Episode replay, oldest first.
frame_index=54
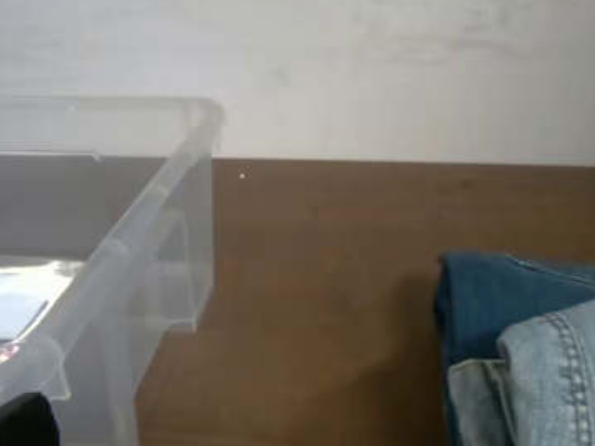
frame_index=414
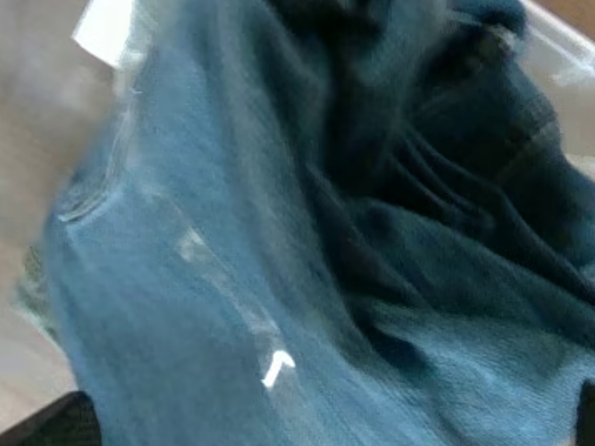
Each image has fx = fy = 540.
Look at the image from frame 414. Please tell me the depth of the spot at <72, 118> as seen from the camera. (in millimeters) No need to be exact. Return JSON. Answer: {"answer_mm": 339}
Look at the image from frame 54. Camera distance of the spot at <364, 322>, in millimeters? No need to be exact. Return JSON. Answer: {"answer_mm": 376}
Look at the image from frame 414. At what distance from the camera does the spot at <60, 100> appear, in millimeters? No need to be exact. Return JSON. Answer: {"answer_mm": 338}
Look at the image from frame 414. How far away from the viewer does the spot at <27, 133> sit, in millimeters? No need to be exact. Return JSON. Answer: {"answer_mm": 344}
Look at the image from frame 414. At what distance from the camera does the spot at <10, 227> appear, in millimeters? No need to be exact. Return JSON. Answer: {"answer_mm": 355}
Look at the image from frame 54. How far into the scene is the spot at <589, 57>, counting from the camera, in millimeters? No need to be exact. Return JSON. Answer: {"answer_mm": 537}
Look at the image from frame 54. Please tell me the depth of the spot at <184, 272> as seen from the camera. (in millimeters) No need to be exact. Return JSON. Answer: {"answer_mm": 363}
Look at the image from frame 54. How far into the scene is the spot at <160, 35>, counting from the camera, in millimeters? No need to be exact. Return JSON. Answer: {"answer_mm": 582}
